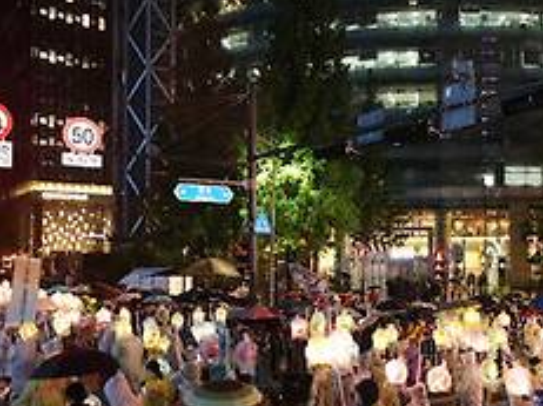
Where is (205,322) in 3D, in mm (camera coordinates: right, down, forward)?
(-1316, 2499, 17687)

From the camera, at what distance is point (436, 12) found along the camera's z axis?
5406 cm

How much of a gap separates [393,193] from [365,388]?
4038cm

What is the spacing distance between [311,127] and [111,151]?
5816 cm

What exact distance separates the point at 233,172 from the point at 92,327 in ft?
41.0

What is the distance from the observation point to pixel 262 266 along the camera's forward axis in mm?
28602

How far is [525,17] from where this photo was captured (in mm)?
53788

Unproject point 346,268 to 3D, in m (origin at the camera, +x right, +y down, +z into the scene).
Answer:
(3.90, 3.35, 42.24)

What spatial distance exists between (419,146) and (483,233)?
7044 millimetres

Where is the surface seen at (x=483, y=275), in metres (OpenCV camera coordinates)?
(12.23, 4.21, 46.83)

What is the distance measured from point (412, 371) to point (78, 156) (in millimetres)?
20497

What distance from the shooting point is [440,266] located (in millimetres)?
43631

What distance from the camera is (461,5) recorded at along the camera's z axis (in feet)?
176

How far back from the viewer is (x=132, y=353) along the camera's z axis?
14665mm

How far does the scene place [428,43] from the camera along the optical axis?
54058 mm

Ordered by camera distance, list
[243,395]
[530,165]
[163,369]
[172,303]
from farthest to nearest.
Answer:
1. [530,165]
2. [172,303]
3. [163,369]
4. [243,395]

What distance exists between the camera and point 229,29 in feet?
196

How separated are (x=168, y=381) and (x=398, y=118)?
9006mm

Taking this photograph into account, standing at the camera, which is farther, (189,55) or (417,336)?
(189,55)

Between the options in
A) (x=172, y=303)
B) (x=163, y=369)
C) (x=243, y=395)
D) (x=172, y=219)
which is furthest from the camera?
(x=172, y=219)

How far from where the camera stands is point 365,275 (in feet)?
132

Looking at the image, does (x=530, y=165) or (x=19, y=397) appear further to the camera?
(x=530, y=165)

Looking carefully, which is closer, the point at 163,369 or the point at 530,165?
the point at 163,369
